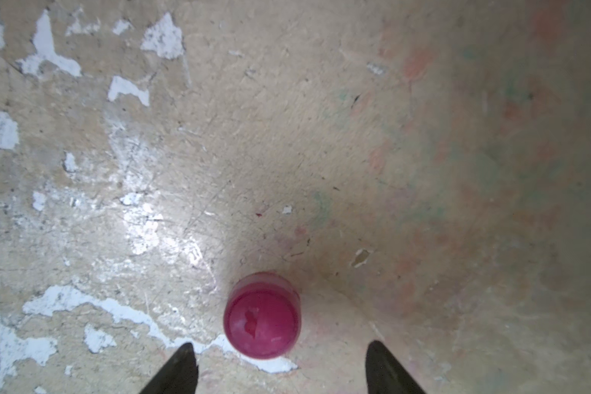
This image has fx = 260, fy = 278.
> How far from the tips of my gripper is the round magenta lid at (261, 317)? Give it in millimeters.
16 millimeters
